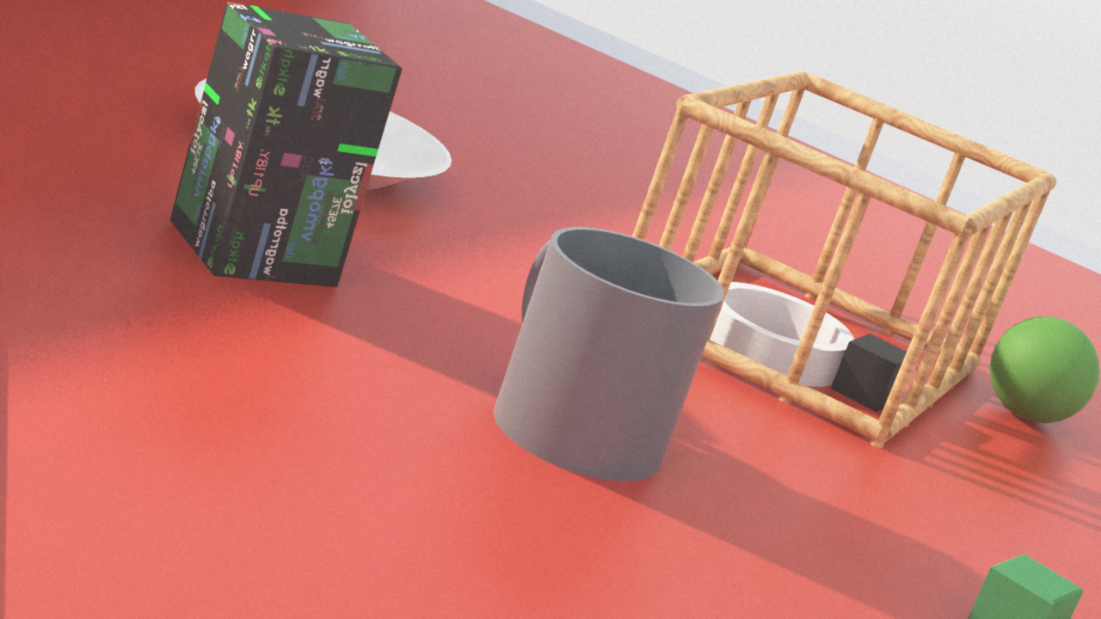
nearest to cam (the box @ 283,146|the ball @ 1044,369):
The box.
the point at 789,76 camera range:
125 centimeters.
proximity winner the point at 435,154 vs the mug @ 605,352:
The mug @ 605,352.
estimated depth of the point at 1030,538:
103 centimeters.
